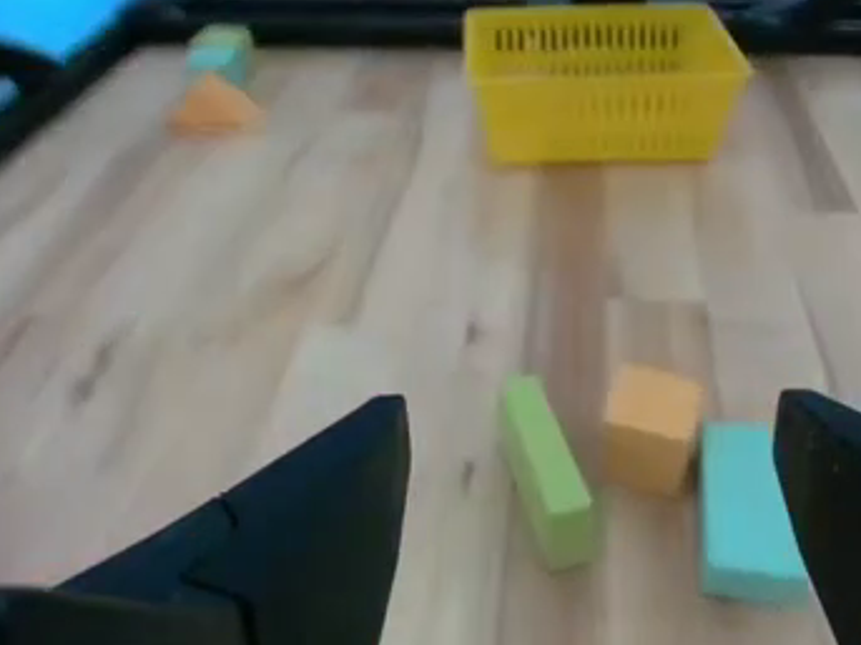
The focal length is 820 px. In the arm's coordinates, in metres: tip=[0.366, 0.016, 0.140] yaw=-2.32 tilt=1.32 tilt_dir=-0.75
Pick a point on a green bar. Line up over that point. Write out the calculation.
Green bar: at (545, 473)
Going straight down, the gripper lands: below the image
Error right in the image ≈ -0.003 m
Error up in the image ≈ 0.098 m
Image right, in the arm's axes = (cos(yaw), sin(yaw)) = (cos(-2.32), sin(-2.32)) = (-0.681, -0.732)
Image up, in the arm's axes = (-sin(yaw), cos(yaw)) = (0.732, -0.681)
Move = error right × image right + error up × image up = -0.003 × (-0.681, -0.732) + 0.098 × (0.732, -0.681) = (0.074, -0.065) m
New position = tip + move = (0.366, 0.016) + (0.074, -0.065) = (0.440, -0.049) m
Length of the move = √(0.074² + (-0.065)²) = 0.098 m
Lined up before moving (within 0.02 m)? 0.098 ≥ 0.02, so no
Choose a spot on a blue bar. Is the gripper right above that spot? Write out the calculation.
Blue bar: at (746, 508)
Going straight down, the gripper lands: below the image
Error right in the image ≈ 0.061 m
Error up in the image ≈ 0.095 m
Image right, in the arm's axes = (cos(yaw), sin(yaw)) = (cos(-2.32), sin(-2.32)) = (-0.681, -0.732)
Image up, in the arm's axes = (-sin(yaw), cos(yaw)) = (0.732, -0.681)
Move = error right × image right + error up × image up = 0.061 × (-0.681, -0.732) + 0.095 × (0.732, -0.681) = (0.028, -0.109) m
New position = tip + move = (0.366, 0.016) + (0.028, -0.109) = (0.394, -0.093) m
Length of the move = √(0.028² + (-0.109)²) = 0.113 m
Lined up (within 0.02 m)? 0.113 ≥ 0.02, so no
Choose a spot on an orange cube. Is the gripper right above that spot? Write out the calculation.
Orange cube: at (651, 427)
Going straight down, the gripper lands: below the image
Error right in the image ≈ 0.032 m
Error up in the image ≈ 0.116 m
Image right, in the arm's axes = (cos(yaw), sin(yaw)) = (cos(-2.32), sin(-2.32)) = (-0.681, -0.732)
Image up, in the arm's axes = (-sin(yaw), cos(yaw)) = (0.732, -0.681)
Move = error right × image right + error up × image up = 0.032 × (-0.681, -0.732) + 0.116 × (0.732, -0.681) = (0.063, -0.102) m
New position = tip + move = (0.366, 0.016) + (0.063, -0.102) = (0.429, -0.086) m
Length of the move = √(0.063² + (-0.102)²) = 0.120 m
Lined up (within 0.02 m)? 0.120 ≥ 0.02, so no
